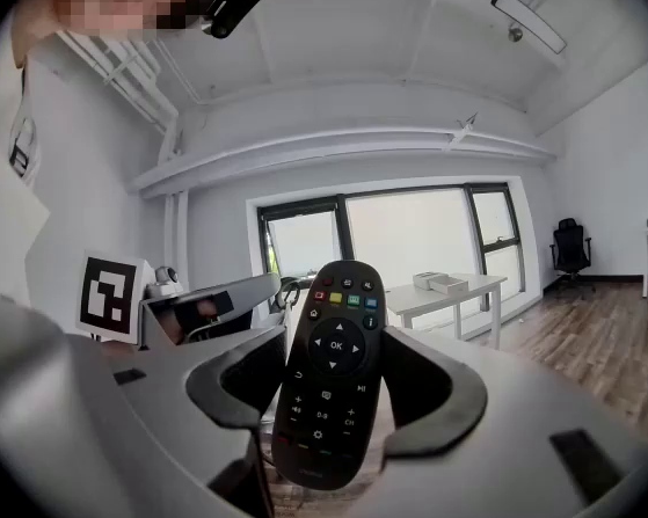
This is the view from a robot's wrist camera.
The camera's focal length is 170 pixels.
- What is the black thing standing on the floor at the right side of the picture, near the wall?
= It is a black office chair with armrests.
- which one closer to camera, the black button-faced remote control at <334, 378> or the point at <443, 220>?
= black button-faced remote control at <334, 378>
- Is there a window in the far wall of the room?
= Yes, there is a wide, dark-framed window in the far wall.
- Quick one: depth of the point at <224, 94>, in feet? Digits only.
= 4.4
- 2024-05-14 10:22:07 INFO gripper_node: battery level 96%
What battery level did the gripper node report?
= It reported 96%.
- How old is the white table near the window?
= I can't tell the table's age from a photo.
